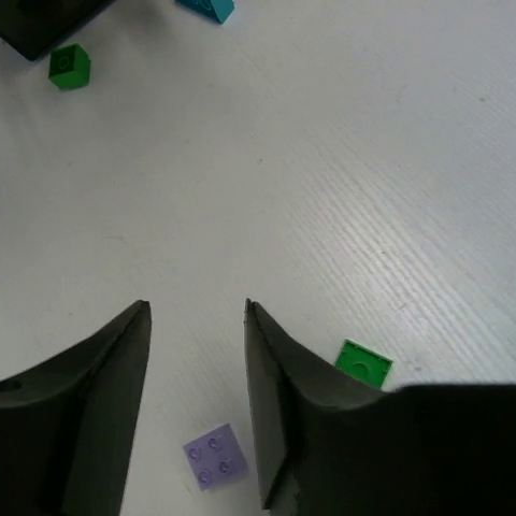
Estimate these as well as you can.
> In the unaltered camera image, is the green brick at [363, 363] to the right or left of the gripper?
right
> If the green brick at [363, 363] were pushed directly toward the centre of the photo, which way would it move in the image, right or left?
left
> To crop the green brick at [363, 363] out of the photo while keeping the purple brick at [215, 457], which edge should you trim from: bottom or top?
top
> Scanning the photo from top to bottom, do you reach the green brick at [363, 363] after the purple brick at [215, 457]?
no
